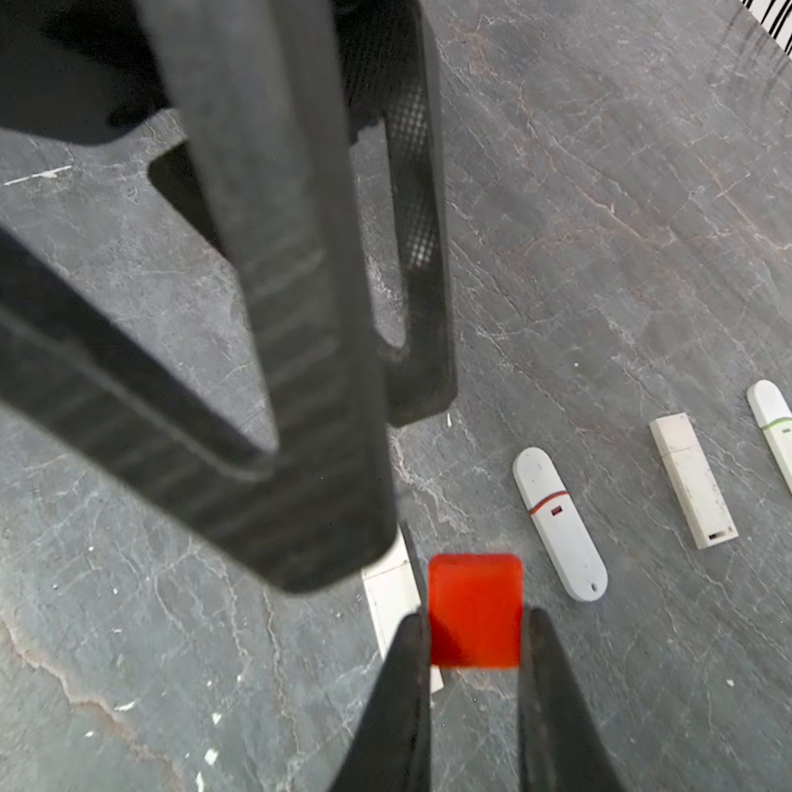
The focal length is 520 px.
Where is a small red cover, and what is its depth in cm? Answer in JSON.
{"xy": [475, 592], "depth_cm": 9.1}
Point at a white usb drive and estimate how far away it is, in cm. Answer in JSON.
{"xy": [776, 417], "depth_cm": 26.6}
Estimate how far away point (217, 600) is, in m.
0.18
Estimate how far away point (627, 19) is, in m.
0.42
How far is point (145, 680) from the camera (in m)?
0.17
